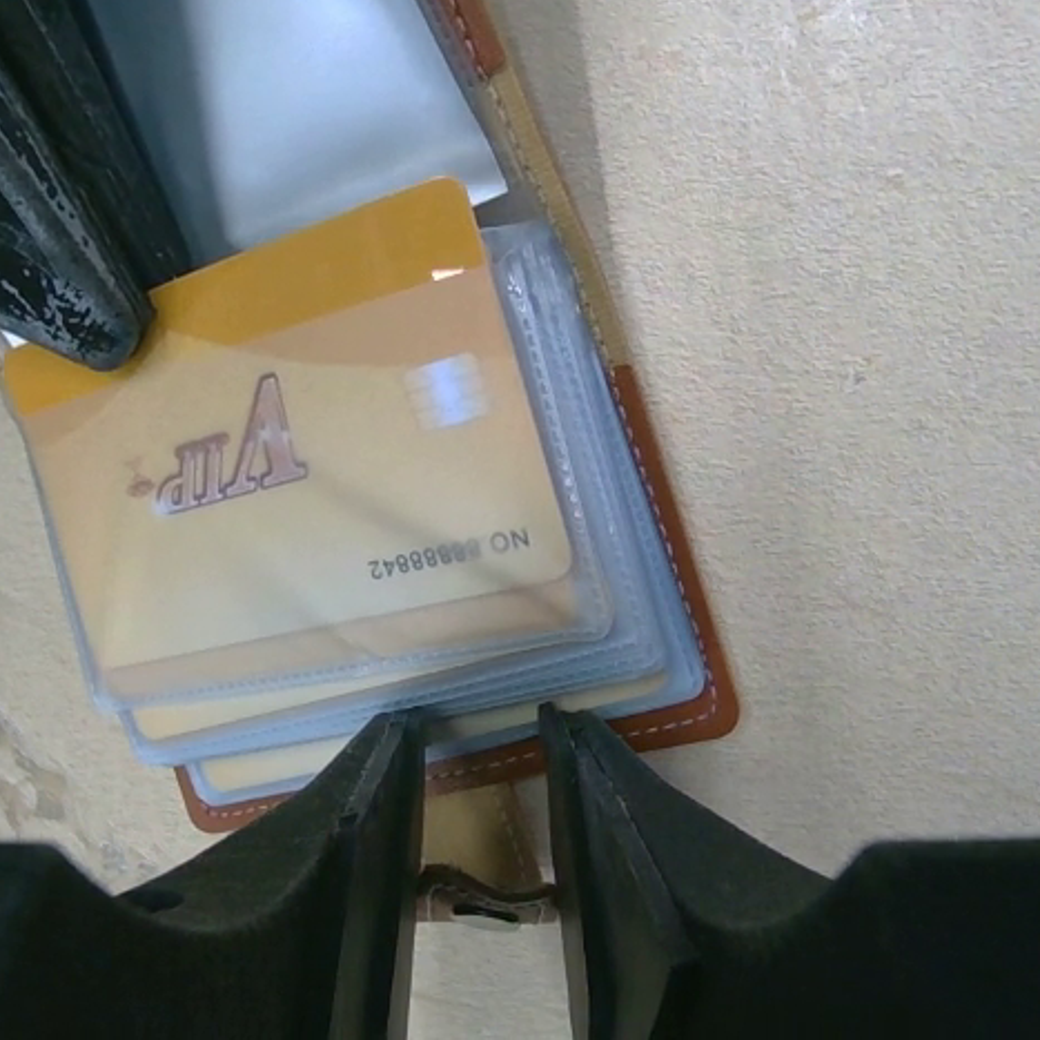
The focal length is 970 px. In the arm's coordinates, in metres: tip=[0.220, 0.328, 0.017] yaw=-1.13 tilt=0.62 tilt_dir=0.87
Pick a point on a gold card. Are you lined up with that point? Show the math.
Gold card: at (306, 515)
Spot straight below the gripper: (496, 741)
Offset right in the image ≈ -0.027 m
Offset up in the image ≈ 0.036 m
Image right, in the arm's axes = (cos(yaw), sin(yaw)) = (cos(-1.13), sin(-1.13)) = (0.427, -0.904)
Image up, in the arm's axes = (-sin(yaw), cos(yaw)) = (0.904, 0.427)
Move = offset right × image right + offset up × image up = -0.027 × (0.427, -0.904) + 0.036 × (0.904, 0.427) = (0.021, 0.040) m
Goal = tip + move = (0.220, 0.328) + (0.021, 0.040) = (0.241, 0.368) m
Distance to move = √(0.021² + 0.040²) = 0.045 m
Lined up (within 0.02 m)? 0.045 ≥ 0.02, so no
